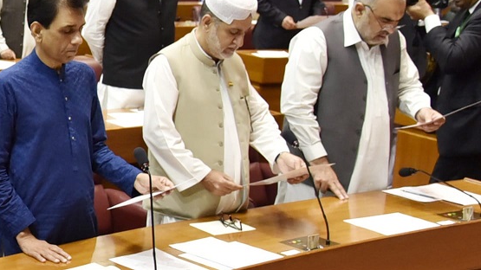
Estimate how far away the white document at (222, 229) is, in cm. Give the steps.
Edges: (189, 224), (255, 229)
Real size ≈ 20.6 cm
Apparent size = √((255 - 189)² + (229 - 224)²) = 66 px
Focal length ≈ 890 px
Distance = focal length × real size / apparent size = 890 × 20.6 / 66 = 277.8 cm
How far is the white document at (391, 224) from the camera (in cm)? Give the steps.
Edges: (344, 221), (439, 225)
Real size ≈ 31.5 cm
Apparent size = √((439 - 344)² + (225 - 221)²) = 95 px
Distance = focal length × real size / apparent size = 890 × 31.5 / 95 = 295.1 cm
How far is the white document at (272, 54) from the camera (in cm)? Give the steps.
Edges: (252, 54), (288, 54)
Real size ≈ 25.1 cm
Apparent size = 288 - 252 = 36 px
Distance = focal length × real size / apparent size = 890 × 25.1 / 36 = 620.5 cm
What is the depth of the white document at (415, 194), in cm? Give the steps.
Edges: (383, 191), (440, 200)
Real size ≈ 21.5 cm
Apparent size = √((440 - 383)² + (200 - 191)²) = 58 px
Distance = focal length × real size / apparent size = 890 × 21.5 / 58 = 329.9 cm
